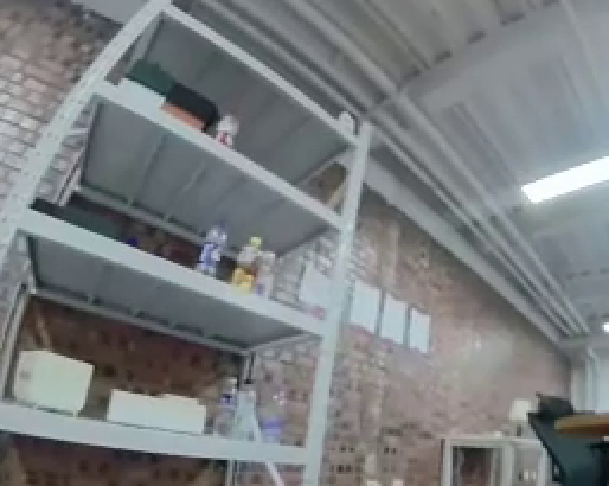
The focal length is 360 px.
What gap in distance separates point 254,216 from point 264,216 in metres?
0.040

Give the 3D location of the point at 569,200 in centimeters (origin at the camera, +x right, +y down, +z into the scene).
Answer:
(215.2, -50.4, 258.4)

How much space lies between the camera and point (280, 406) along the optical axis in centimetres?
102.9

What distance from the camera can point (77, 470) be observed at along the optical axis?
1031 mm

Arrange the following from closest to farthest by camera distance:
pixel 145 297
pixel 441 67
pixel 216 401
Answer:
pixel 145 297 < pixel 216 401 < pixel 441 67

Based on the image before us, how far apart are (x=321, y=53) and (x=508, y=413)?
120.61 inches

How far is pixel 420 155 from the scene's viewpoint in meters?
2.226

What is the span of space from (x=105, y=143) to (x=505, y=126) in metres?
2.338

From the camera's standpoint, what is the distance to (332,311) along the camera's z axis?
1159 millimetres

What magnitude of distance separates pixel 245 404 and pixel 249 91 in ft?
3.677

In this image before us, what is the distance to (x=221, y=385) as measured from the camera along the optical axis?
1436 millimetres

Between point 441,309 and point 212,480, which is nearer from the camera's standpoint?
point 212,480

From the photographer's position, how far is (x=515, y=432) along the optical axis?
6.804ft

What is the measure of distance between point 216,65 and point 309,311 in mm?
1132

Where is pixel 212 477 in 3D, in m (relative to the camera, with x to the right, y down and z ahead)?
(-0.421, 0.902, 1.248)

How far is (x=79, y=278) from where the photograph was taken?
3.658ft

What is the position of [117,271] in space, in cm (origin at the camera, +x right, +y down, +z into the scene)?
(-52.6, 5.6, 101.2)

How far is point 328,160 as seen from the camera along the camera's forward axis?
1623 millimetres

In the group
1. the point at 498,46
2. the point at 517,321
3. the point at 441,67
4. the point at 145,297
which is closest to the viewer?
the point at 145,297

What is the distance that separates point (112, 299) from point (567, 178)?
2.384 meters

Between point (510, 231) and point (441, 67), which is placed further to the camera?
point (510, 231)

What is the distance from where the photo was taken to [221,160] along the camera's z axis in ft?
3.661
